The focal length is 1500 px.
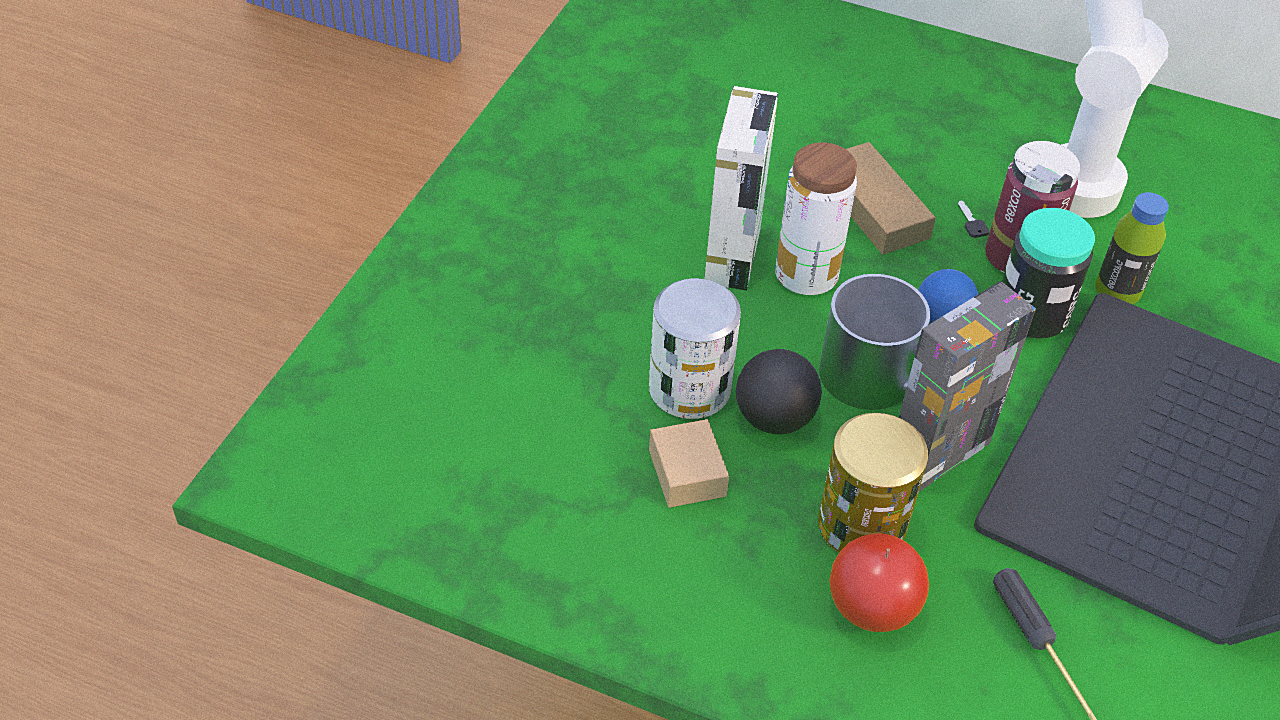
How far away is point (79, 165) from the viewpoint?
2.620m

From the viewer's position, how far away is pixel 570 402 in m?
1.342

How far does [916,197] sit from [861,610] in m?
0.501

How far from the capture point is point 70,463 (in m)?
2.193

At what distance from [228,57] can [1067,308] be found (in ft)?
6.345

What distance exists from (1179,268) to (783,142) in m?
0.419

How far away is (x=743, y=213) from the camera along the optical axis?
1370 millimetres

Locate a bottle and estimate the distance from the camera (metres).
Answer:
(1134,249), 1.395 metres

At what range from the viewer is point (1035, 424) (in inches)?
52.35

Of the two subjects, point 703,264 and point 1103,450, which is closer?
point 1103,450

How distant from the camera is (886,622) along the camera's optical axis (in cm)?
115.8

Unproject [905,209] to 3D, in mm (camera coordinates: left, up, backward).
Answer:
(-262, 148, -1483)

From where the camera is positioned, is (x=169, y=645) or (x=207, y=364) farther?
(x=207, y=364)

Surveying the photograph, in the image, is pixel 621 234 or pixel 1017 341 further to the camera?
pixel 621 234

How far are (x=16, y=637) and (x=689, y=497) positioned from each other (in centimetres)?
116.7

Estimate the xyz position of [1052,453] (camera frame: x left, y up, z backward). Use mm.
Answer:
(-359, -81, -1309)

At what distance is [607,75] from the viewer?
5.428ft

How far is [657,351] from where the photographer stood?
50.81 inches

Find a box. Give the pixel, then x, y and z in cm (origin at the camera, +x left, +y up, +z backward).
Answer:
(965,376), at (-25.8, -1.3, -119.3)
